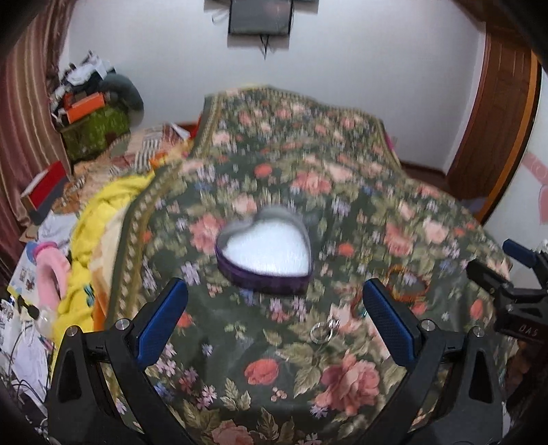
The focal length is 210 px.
the heart-shaped tin_width: 94 mm.
the heart-shaped tin range from camera: 212 mm.
spatial distance the dark floral bedspread located at <240, 373> to the heart-shaped tin located at <263, 252>: 120 mm.
